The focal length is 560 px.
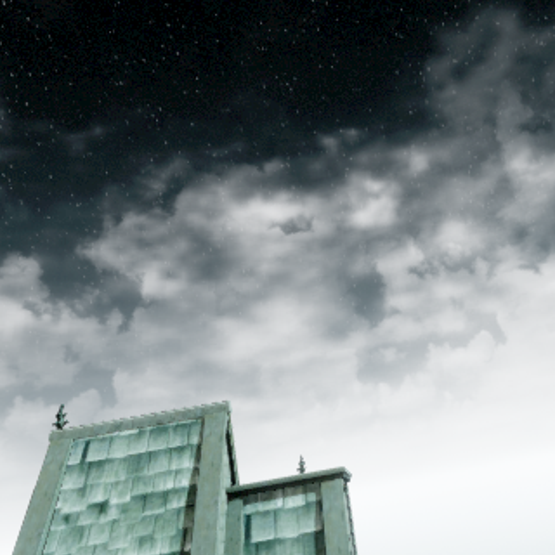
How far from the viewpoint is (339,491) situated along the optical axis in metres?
18.2

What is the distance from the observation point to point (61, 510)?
1855cm

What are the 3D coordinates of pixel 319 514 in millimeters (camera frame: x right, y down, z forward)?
(1553, 6740, 18070)

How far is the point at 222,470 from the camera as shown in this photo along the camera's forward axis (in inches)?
714

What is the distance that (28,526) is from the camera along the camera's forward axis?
18263 millimetres

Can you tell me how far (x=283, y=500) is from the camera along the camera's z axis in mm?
18570

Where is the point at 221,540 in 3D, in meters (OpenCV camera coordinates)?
(-1.27, 7.07, 17.74)

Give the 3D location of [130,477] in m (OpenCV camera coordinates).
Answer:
(-4.00, 5.57, 18.73)

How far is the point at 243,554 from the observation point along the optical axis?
1793 centimetres

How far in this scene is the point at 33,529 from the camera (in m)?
18.2

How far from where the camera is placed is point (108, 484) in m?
18.7

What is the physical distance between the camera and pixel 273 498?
61.3ft
